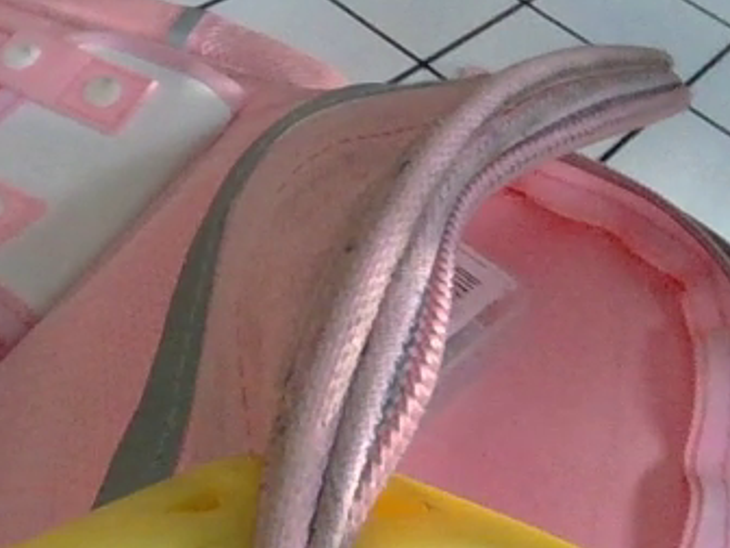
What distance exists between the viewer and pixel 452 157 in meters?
0.091

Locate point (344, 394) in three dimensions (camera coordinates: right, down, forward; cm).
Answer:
(-0.2, 1.0, 7.5)

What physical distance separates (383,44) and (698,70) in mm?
188

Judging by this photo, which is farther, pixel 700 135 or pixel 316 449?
pixel 700 135

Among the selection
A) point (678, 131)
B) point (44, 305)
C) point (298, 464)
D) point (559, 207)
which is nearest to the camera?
point (298, 464)

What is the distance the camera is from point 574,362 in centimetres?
21.6

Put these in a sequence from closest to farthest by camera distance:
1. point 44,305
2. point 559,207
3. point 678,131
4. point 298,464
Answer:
point 298,464, point 44,305, point 559,207, point 678,131

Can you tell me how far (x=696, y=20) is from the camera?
53.9 centimetres

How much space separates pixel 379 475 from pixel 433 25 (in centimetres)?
43.0

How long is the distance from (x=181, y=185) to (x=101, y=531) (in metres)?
0.169

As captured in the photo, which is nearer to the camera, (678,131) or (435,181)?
(435,181)

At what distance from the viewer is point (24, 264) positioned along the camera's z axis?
0.216m

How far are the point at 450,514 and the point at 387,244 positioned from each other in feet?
0.082

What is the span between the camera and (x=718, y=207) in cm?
43.4

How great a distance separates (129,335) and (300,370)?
12.6 centimetres

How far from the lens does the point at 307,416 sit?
0.072m

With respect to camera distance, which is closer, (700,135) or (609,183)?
(609,183)

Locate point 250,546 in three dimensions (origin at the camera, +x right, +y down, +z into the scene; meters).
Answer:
(-0.010, 0.022, 0.073)

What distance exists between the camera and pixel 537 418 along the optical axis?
0.682ft

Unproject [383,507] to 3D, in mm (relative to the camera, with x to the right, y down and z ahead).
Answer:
(2, 22, 84)

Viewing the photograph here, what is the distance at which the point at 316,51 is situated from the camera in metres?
0.435

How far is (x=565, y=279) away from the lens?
0.228 metres

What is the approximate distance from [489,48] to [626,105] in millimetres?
367
